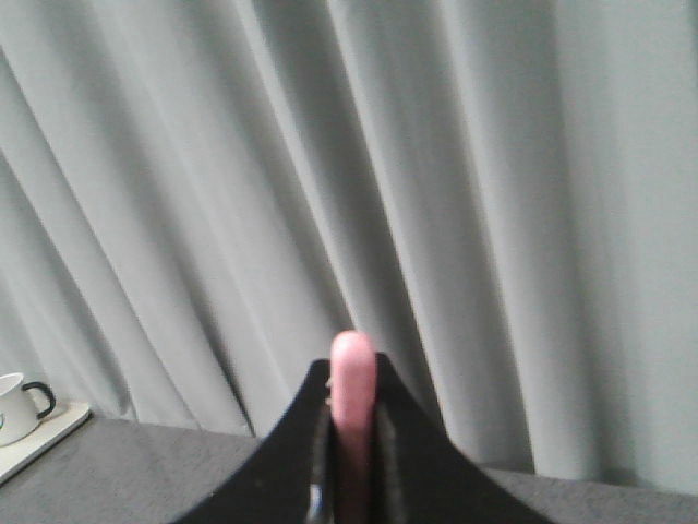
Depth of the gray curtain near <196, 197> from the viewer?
23.2 in.
